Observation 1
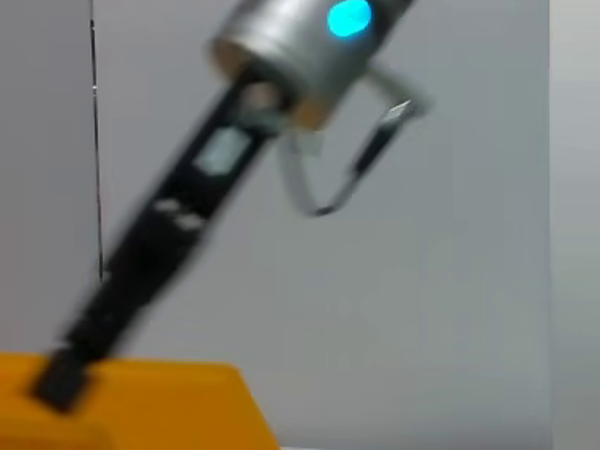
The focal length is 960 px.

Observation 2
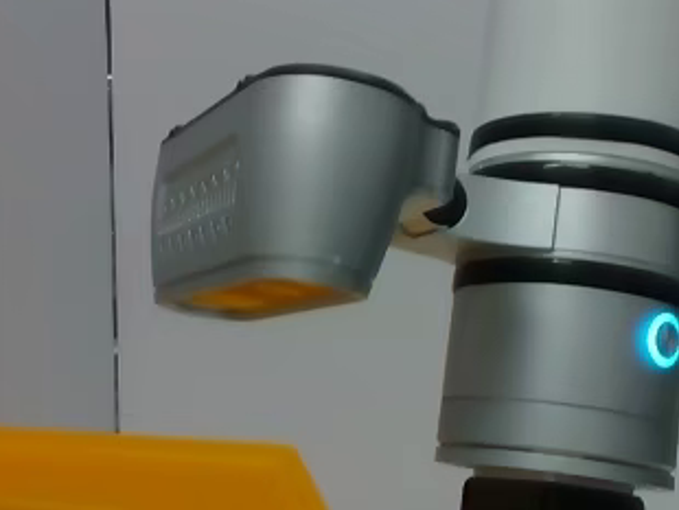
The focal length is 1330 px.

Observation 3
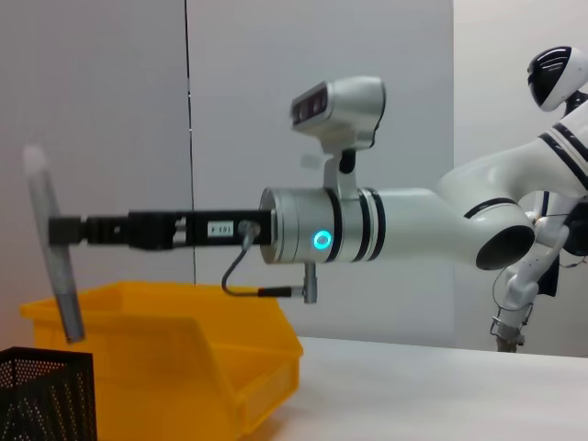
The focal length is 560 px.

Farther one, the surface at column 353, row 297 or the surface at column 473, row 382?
surface at column 353, row 297
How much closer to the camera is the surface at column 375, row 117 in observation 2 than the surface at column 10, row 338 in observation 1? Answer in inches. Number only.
16.8
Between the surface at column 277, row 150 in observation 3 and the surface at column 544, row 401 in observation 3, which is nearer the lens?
surface at column 544, row 401 in observation 3
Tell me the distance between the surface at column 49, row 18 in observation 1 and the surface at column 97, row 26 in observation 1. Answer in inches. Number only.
2.6
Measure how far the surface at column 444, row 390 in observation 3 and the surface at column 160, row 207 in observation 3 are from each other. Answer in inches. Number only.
17.8
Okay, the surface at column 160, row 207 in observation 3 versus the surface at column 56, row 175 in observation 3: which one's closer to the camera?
surface at column 56, row 175 in observation 3
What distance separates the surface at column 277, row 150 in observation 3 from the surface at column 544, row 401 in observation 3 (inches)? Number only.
19.3
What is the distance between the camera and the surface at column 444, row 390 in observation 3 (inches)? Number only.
23.6
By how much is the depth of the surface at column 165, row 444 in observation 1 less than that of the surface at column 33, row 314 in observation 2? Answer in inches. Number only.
9.8
